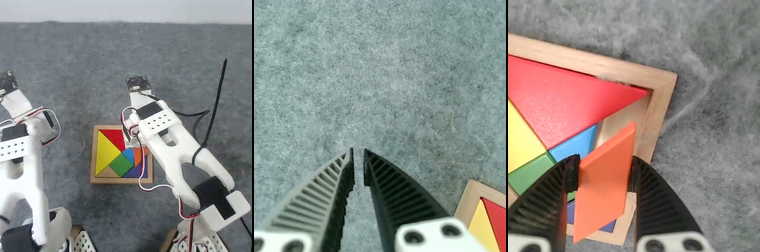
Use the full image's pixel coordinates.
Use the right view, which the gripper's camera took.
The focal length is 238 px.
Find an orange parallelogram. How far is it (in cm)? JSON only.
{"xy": [602, 181], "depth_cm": 12.5}
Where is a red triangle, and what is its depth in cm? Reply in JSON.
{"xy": [557, 108], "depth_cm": 14.1}
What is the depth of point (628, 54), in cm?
13.7
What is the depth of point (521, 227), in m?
0.08
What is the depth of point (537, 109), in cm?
14.2
